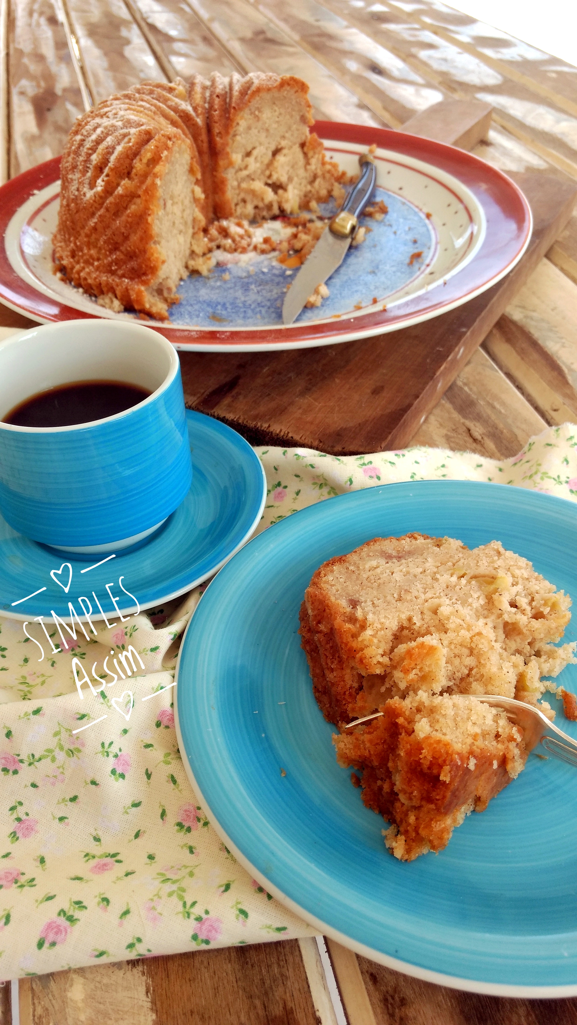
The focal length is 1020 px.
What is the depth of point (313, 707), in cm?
33.6
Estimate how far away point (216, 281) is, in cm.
54.3
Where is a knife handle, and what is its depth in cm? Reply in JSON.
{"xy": [355, 199], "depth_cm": 57.5}
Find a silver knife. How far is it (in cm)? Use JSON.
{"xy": [330, 243], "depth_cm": 54.8}
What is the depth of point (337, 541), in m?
0.377
